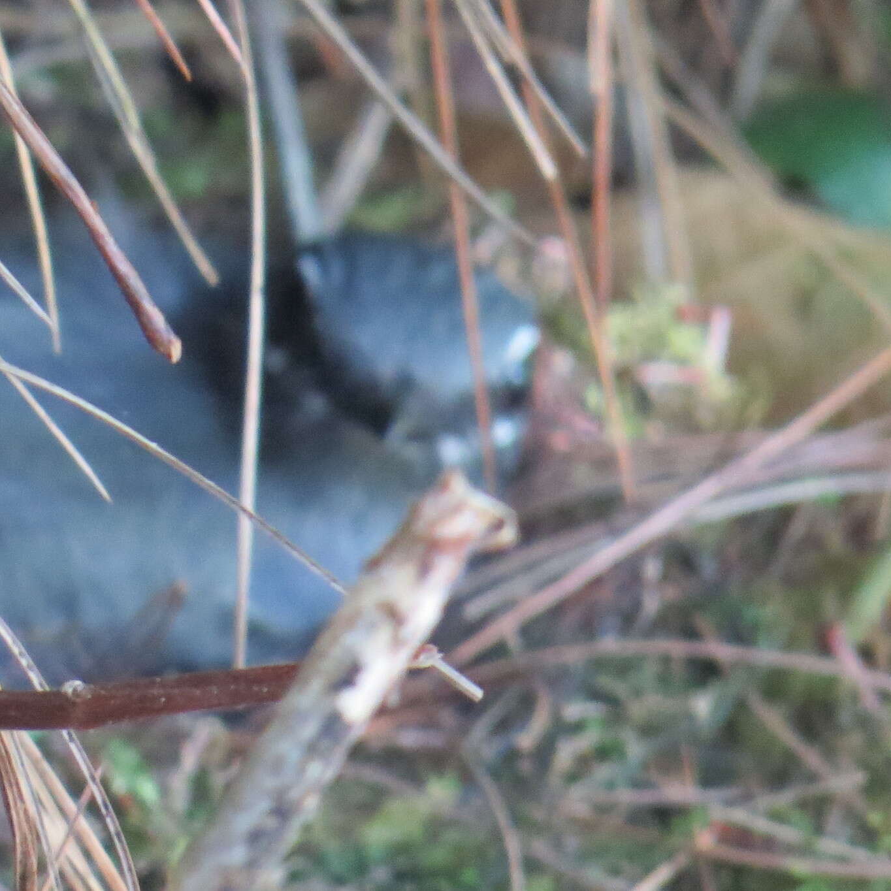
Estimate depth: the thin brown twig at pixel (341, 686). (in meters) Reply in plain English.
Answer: That's 0.179 m.
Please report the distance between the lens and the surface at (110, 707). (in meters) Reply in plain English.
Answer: 0.205 m from the camera.
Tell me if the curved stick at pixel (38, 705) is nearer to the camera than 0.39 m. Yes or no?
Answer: yes
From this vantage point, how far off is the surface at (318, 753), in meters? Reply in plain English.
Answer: Roughly 0.179 m from the viewpoint.
